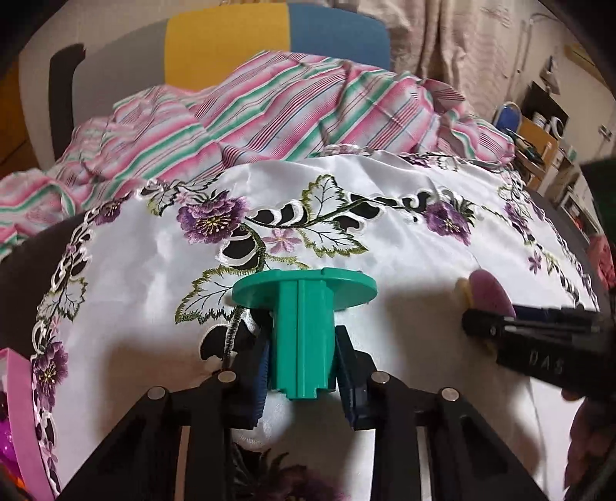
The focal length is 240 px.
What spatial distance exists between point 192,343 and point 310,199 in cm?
15.1

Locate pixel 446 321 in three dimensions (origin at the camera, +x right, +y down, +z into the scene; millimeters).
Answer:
(104, 38, 146)

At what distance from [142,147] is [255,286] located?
405mm

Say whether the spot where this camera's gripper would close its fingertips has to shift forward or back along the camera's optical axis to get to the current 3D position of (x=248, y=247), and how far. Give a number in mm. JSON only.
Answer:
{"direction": "forward", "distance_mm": 37}

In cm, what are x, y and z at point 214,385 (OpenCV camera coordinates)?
(-3.1, 4.0, 7.1)

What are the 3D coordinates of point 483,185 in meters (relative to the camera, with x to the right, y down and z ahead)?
(0.307, -0.142, 0.297)

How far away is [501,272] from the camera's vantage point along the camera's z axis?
17.7cm

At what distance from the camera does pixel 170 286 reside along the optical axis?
0.144m

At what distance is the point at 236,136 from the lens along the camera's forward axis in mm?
387

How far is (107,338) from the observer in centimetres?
11.4

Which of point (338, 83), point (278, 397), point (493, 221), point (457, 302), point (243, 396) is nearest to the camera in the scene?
point (243, 396)

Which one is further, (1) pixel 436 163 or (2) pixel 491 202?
(1) pixel 436 163

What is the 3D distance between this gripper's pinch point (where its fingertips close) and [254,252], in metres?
0.067

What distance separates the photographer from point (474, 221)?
21.1cm

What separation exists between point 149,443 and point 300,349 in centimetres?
6.8

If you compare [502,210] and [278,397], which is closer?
[278,397]

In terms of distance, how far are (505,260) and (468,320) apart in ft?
0.407

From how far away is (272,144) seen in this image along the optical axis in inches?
15.62

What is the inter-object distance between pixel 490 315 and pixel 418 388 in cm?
7.0

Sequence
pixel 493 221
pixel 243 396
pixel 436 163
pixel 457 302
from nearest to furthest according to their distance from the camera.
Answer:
pixel 243 396
pixel 457 302
pixel 493 221
pixel 436 163

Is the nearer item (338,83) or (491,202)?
(491,202)

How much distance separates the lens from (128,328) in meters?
0.122

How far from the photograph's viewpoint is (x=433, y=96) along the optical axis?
40.2 centimetres

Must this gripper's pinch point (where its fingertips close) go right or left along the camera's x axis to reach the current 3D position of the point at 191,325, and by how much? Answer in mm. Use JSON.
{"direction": "left", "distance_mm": 66}

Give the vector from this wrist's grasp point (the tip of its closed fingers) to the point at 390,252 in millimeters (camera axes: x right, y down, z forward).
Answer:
(70, -48, 48)

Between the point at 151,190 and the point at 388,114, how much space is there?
1.337 ft

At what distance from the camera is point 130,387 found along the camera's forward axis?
0.100m
